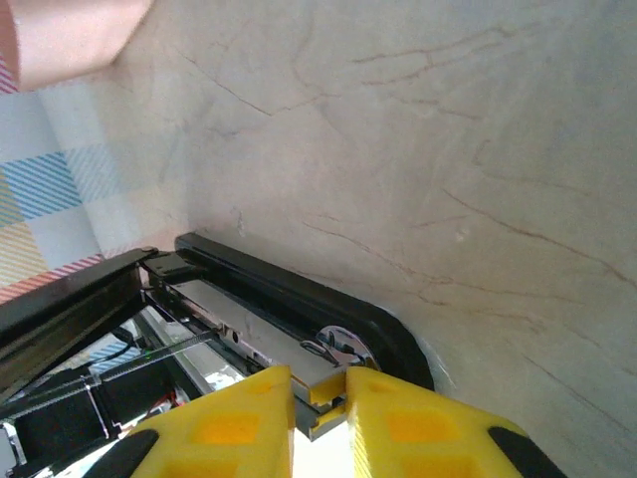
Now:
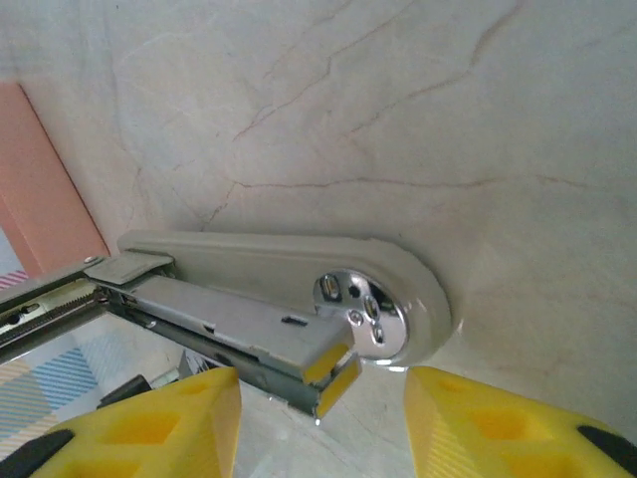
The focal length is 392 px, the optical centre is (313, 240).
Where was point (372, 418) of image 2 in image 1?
out of view
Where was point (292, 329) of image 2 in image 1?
moved
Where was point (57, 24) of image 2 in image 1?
out of view
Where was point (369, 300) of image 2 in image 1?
moved
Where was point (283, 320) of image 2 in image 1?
moved
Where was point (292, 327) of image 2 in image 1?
moved
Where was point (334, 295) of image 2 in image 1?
moved
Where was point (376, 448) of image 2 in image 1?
out of view
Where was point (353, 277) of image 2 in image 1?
moved
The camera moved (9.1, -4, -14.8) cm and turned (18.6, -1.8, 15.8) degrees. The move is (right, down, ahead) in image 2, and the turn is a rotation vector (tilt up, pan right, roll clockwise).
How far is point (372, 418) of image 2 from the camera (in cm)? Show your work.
In image 1: out of view, so can't triangulate
Estimated depth ≈ 13.4 cm
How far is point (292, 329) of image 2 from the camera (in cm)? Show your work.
In image 1: it moved, so can't triangulate
Estimated depth ≈ 9.7 cm
